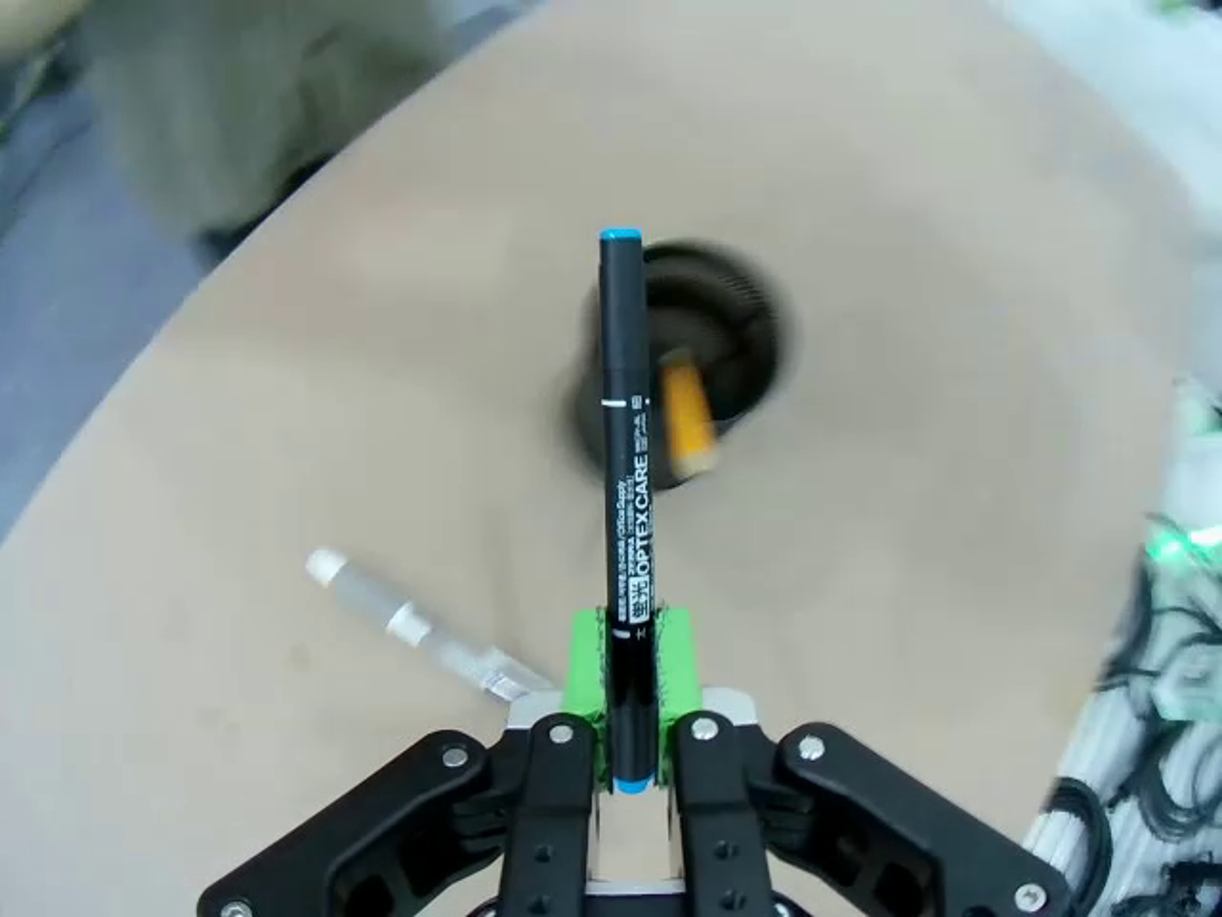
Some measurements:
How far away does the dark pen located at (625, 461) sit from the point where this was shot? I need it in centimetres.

Its depth is about 13.5 centimetres.

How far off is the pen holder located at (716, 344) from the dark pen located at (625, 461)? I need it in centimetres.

Looks like 16.5 centimetres.

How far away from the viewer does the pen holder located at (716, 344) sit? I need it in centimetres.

It's roughly 28.6 centimetres from the lens.

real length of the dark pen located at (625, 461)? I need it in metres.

around 0.117 metres

